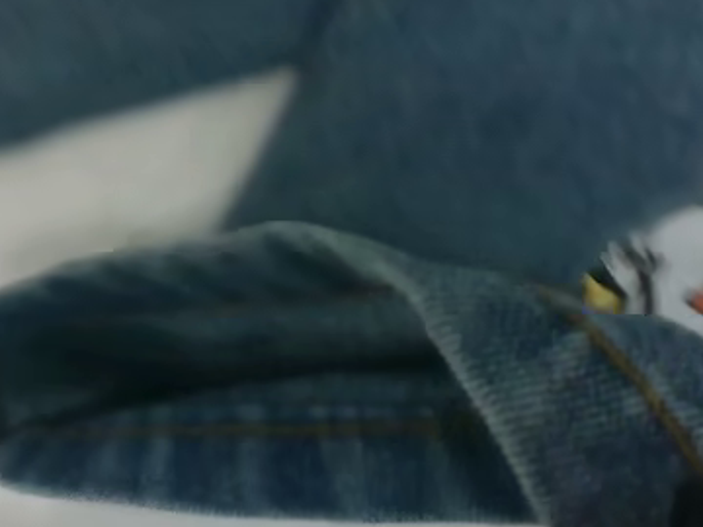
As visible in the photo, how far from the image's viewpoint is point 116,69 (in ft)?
0.960

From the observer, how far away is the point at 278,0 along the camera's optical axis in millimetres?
295

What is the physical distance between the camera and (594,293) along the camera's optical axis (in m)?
0.286

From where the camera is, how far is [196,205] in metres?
0.301

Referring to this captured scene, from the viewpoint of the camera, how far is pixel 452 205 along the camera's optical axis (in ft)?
0.932

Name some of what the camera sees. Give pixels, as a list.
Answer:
- leg (321, 401)

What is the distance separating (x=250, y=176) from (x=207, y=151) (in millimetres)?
14

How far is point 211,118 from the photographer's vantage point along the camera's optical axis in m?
0.303

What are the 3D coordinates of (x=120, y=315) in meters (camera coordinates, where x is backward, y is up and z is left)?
(-0.254, -0.011, 0.049)

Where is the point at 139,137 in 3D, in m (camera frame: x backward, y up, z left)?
(-0.299, 0.032, 0.053)

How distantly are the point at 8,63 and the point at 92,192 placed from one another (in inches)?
1.42

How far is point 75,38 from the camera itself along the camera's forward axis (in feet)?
0.943

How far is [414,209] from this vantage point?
284 millimetres

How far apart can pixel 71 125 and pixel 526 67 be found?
0.366 ft
